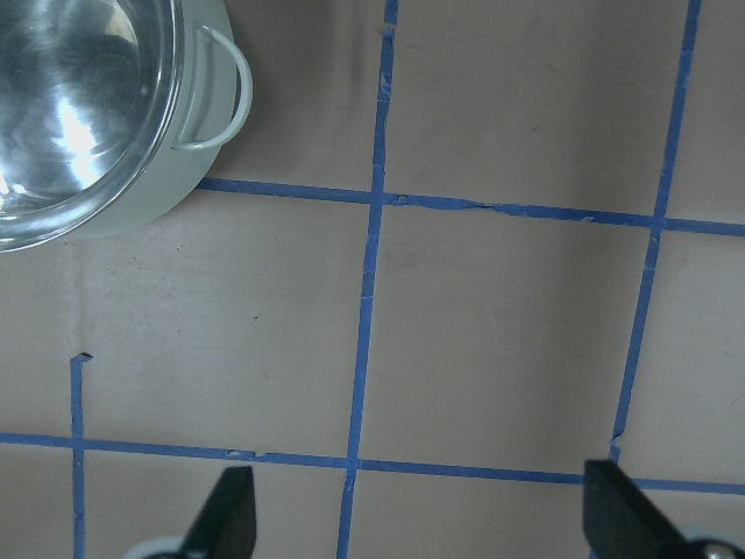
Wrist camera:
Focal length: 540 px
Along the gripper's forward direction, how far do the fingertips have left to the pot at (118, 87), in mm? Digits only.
242
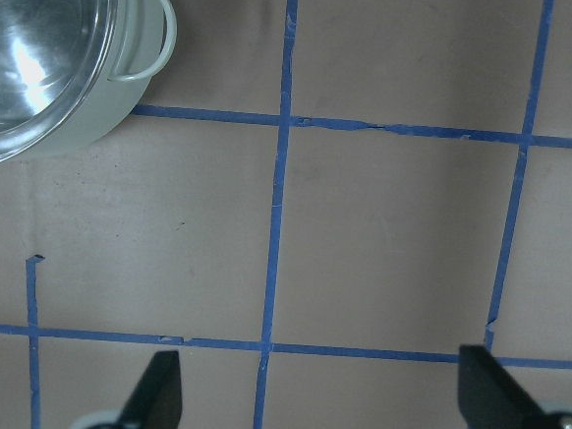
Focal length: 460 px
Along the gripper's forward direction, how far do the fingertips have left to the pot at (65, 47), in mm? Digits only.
238
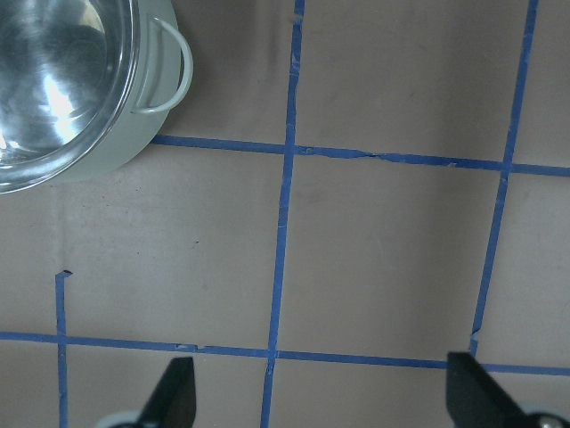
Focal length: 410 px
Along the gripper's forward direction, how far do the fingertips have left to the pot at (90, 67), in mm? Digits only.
239
